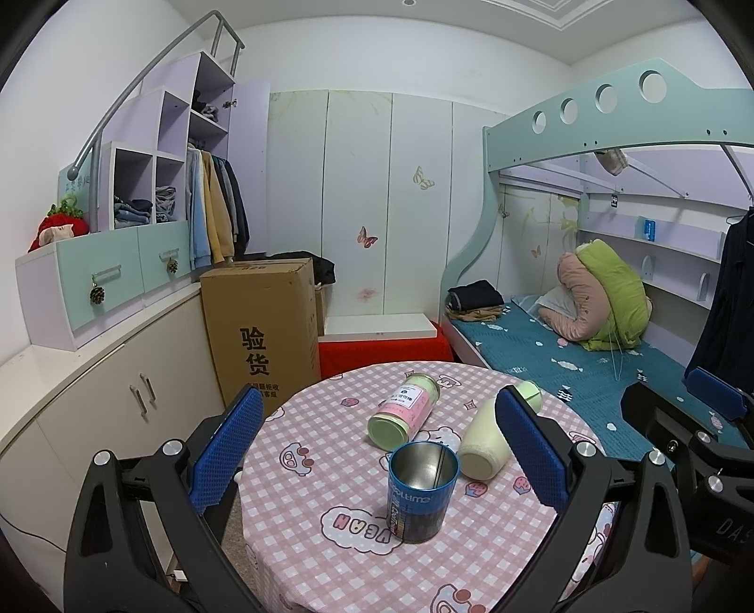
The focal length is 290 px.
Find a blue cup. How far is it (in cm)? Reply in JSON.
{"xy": [422, 491], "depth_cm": 20.7}
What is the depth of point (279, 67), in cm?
133.3
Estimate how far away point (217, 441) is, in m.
0.07
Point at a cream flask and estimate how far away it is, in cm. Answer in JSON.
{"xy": [486, 443], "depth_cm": 31.2}
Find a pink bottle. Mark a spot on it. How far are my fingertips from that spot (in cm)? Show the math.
Where the fingertips would meet: at (376, 383), depth ≈ 13.1 cm
Pink bottle: at (405, 409), depth ≈ 39.2 cm
Forward = object depth − fingertip depth = 39.2 − 13.1 = 26.1 cm
Right of the fingertips ≈ 4.1 cm
Down from the fingertips ≈ 10.9 cm
Distance = √(forward² + right² + down²) = √(26.1² + 4.1² + 10.9²) = 28.6 cm
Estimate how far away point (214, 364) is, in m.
1.16
